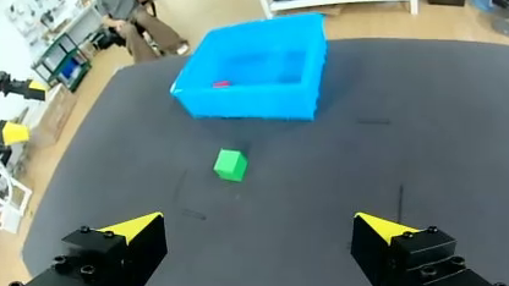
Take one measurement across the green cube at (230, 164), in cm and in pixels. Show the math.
Actual size ≈ 4.1 cm
Endpoints: (225, 180), (235, 151)
Size in the image = √((235 - 225)² + (180 - 151)²) = 31 px
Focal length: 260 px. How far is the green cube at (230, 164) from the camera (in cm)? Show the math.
Distance from the camera = focal length · actual size / size in the image = 260 · 4.1 / 31 = 34.4 cm
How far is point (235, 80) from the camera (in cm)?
46.8
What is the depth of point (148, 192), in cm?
38.5
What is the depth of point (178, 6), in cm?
298.5
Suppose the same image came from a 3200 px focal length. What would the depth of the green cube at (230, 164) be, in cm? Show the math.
Distance from the camera = focal length · actual size / size in the image = 3200 · 4.1 / 31 = 423.2 cm
